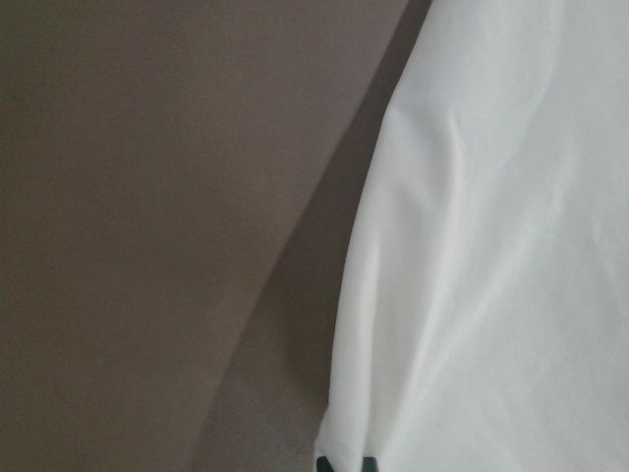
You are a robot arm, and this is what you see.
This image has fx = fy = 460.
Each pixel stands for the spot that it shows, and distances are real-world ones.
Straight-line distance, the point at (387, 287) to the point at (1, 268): 16 centimetres.
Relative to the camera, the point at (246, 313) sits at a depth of 19 centimetres.
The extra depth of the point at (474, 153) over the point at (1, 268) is 3 centimetres.
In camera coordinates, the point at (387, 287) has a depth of 19 centimetres.
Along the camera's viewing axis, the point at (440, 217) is 21 centimetres out.
